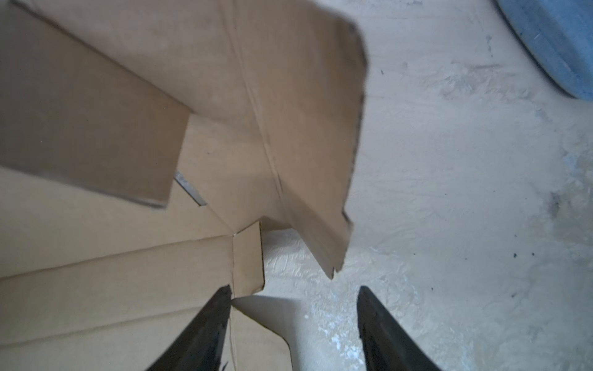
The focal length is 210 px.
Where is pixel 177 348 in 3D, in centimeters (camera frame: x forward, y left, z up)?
(6.2, 3.5, -4.6)

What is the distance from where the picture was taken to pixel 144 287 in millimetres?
179

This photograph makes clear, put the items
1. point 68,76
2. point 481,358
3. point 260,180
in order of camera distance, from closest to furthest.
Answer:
1. point 68,76
2. point 260,180
3. point 481,358

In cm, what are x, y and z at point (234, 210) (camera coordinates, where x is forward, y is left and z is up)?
(15.2, 4.3, -1.8)

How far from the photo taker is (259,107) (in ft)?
0.28

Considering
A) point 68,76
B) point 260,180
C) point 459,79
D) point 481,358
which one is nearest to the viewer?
point 68,76

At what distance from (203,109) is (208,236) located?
0.416ft

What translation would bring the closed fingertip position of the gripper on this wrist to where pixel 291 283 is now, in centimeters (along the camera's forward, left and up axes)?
(7.9, 0.1, -2.8)

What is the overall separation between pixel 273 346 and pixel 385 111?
0.22m

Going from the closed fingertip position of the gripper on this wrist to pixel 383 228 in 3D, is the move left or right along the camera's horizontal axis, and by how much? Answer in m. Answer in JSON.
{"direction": "right", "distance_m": 0.079}

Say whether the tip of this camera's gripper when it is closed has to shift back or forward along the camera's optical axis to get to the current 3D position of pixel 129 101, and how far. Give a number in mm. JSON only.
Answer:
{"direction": "back", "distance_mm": 28}

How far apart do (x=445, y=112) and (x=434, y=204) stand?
0.281ft

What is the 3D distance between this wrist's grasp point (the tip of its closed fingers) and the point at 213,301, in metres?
0.03

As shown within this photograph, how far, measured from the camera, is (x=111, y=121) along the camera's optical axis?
6.0 centimetres

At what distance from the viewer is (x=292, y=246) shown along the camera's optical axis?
18.0 centimetres

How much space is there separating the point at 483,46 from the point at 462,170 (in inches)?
5.13

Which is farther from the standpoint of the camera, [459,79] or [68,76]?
[459,79]

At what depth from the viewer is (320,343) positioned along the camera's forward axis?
0.16m

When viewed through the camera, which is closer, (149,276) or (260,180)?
(260,180)

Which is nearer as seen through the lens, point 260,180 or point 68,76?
point 68,76

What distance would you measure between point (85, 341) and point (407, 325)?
10.27 inches

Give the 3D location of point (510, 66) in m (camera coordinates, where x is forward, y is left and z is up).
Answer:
(0.206, -0.215, 0.108)

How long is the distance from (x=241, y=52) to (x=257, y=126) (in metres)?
0.03

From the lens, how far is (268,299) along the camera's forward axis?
6.76 inches

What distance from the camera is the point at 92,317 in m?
0.17

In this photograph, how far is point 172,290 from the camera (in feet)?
0.58

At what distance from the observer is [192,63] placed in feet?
0.23
